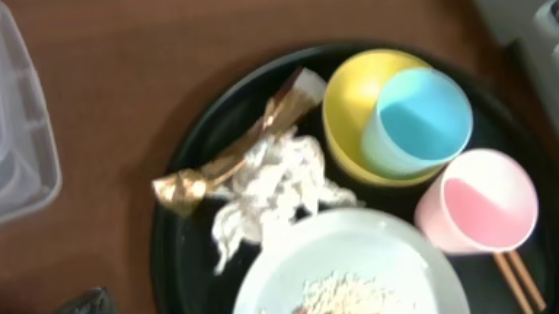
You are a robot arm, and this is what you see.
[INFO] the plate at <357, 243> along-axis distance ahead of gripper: 244 millimetres.
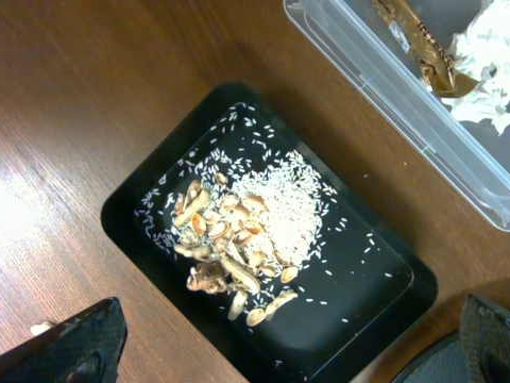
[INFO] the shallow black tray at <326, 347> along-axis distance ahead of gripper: 170 millimetres.
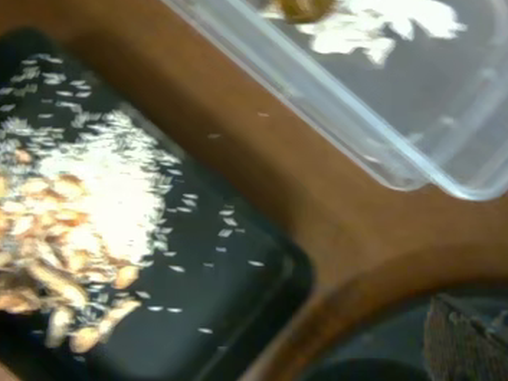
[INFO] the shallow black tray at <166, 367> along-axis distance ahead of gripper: 170 millimetres.
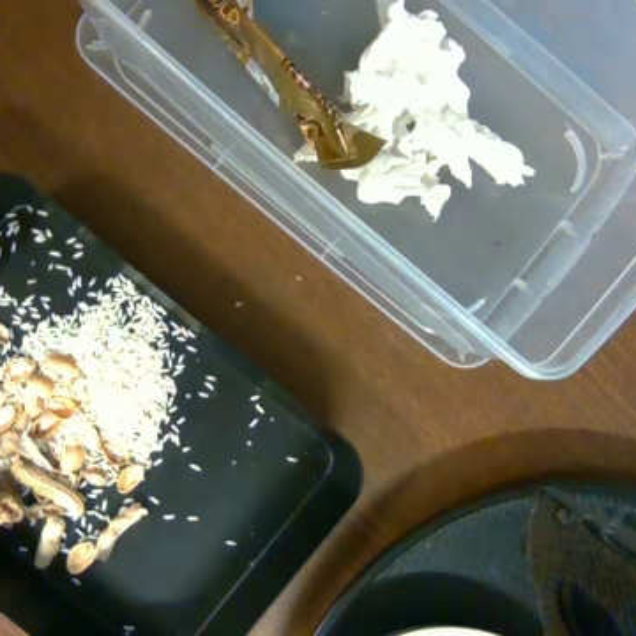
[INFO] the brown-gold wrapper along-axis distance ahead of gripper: 251 millimetres.
